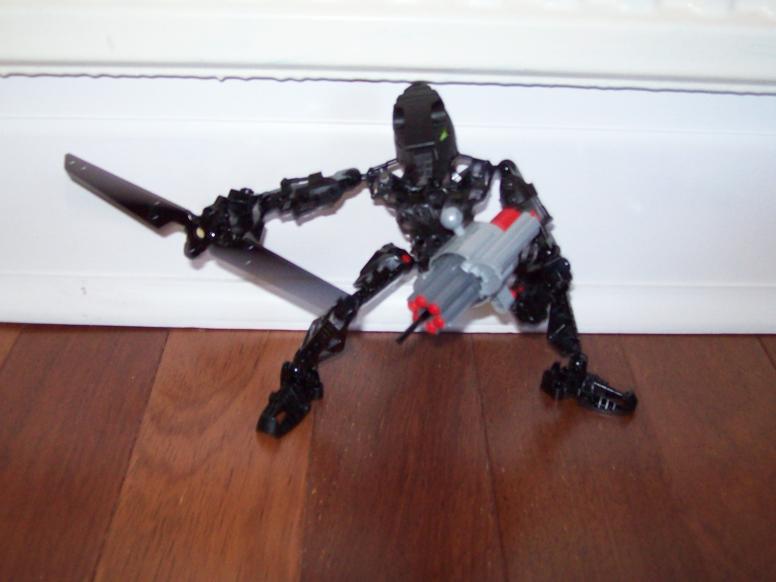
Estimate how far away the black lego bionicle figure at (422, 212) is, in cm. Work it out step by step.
Edge pixels: (68, 158), (634, 405)
Real span ≈ 30.6 cm
Span in the image = √((634 − 68)² + (405 − 158)²) = 618 px
Focal length ≈ 950 px
Depth = focal length × real span ÷ span in the image = 950 × 30.6 ÷ 618 = 47.0 cm
